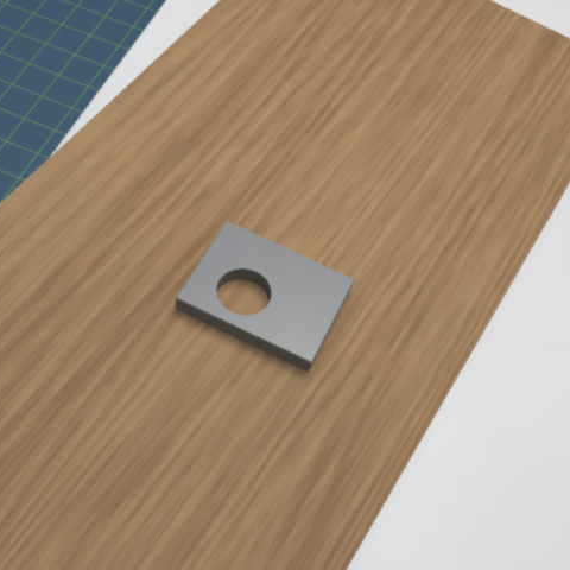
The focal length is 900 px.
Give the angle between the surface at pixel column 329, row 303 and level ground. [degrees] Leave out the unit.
0
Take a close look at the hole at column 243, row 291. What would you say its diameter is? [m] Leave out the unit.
0.03
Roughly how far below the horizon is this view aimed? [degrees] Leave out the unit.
56
